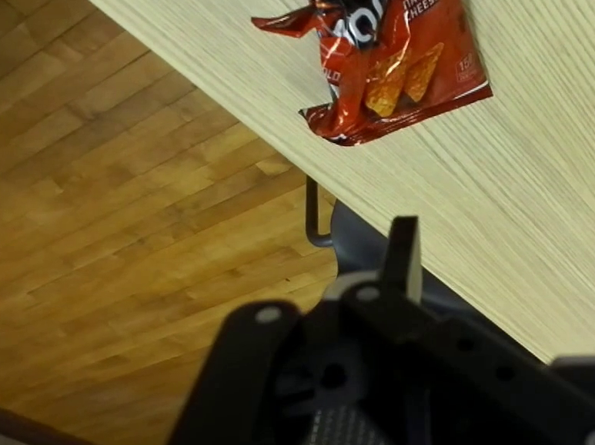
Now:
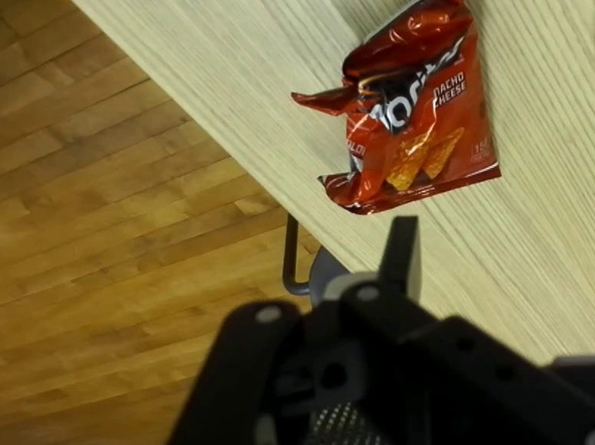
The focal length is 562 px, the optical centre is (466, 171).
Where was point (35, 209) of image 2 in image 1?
[68, 187]
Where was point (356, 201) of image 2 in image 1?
[340, 132]
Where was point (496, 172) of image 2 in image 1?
[487, 92]
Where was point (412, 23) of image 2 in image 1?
out of view
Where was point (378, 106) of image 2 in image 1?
[340, 21]
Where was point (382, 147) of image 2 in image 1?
[355, 69]
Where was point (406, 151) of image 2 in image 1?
[382, 72]
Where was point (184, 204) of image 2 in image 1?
[207, 170]
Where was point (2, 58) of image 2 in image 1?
[11, 40]
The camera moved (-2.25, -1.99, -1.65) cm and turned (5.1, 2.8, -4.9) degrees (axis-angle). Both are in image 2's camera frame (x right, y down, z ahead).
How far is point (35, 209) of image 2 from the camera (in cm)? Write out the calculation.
Match in image 1: (68, 187)
Lens distortion: small
With the camera's turn undone = (68, 187) rotated by (-5.1, -2.8, 4.9) degrees = (21, 202)
Disparity in x = 21 - 35 = -14 px
Pixels from centre = 21 - 466 = -445 px
Depth = (focal length × move right - pixels from centre × move ahead) / disparity = (562 × (-2.25) - (-445) × (-1.65)) / (-14) = (-1264.5 - 734.25) / (-14) = -1998.75 / (-14) = 142.8 cm
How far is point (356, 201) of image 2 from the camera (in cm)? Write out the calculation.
Match in image 1: (340, 132)
Lens distortion: small
With the camera's turn undone = (340, 132) rotated by (-5.1, -2.8, 4.9) degrees = (313, 170)
Disparity in x = 313 - 356 = -43 px
Pixels from centre = 313 - 466 = -153 px
Depth = (focal length × move right - pixels from centre × move ahead) / disparity = (562 × (-2.25) - (-153) × (-1.65)) / (-43) = (-1264.5 - 252.45) / (-43) = -1516.95 / (-43) = 35.3 cm
